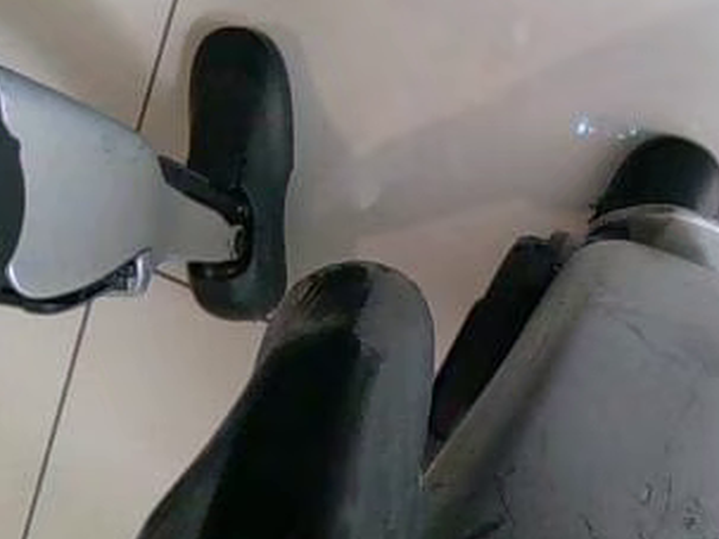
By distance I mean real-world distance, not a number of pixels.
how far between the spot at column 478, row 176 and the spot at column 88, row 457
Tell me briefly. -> Just about 361 millimetres.
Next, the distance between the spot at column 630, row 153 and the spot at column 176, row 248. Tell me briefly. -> 270 millimetres or so.
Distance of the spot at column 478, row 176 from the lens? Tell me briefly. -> Looks like 608 millimetres.
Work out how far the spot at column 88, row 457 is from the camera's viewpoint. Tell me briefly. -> 742 millimetres from the camera.
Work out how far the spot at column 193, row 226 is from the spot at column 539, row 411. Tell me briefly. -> Roughly 419 millimetres.
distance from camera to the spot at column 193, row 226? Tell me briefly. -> Depth: 537 millimetres.
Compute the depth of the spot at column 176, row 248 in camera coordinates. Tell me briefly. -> About 527 millimetres from the camera.
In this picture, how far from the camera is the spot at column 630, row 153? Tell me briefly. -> Its depth is about 568 millimetres.
